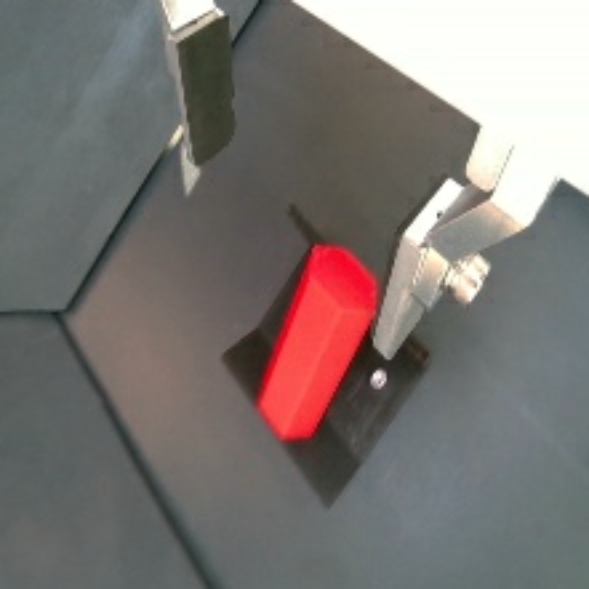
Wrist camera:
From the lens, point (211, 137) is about 16 cm away.
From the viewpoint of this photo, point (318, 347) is 26 cm away.
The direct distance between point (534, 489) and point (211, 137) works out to 28 cm.
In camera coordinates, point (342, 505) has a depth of 32 cm.
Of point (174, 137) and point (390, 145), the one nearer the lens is point (390, 145).
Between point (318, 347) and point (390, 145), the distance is 16 cm.
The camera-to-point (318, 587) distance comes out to 32 cm.
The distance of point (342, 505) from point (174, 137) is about 30 cm.
